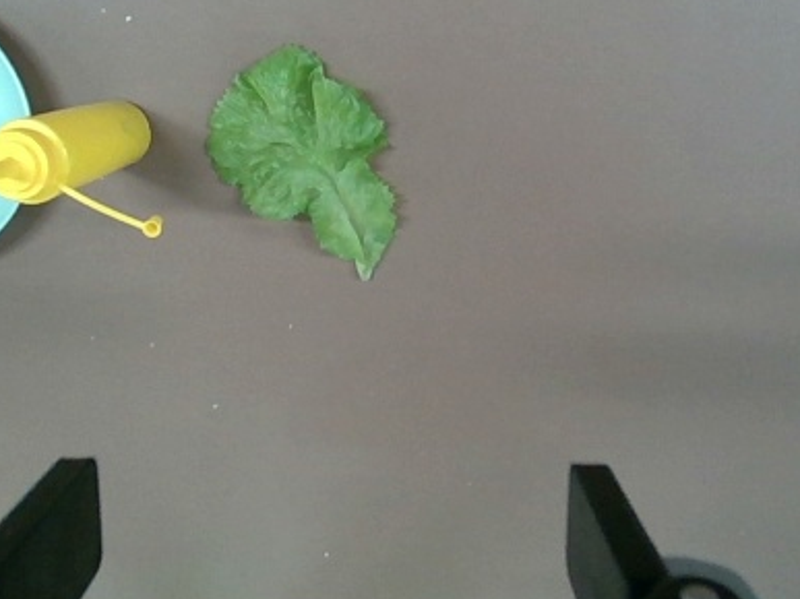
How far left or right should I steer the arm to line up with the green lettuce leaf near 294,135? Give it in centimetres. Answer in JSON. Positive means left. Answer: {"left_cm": 5.4}
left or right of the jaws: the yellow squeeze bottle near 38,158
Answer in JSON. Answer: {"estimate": "left"}
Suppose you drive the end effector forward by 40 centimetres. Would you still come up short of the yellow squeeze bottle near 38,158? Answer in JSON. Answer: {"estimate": false}
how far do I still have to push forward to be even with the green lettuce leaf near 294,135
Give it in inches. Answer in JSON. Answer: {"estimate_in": 15.8}
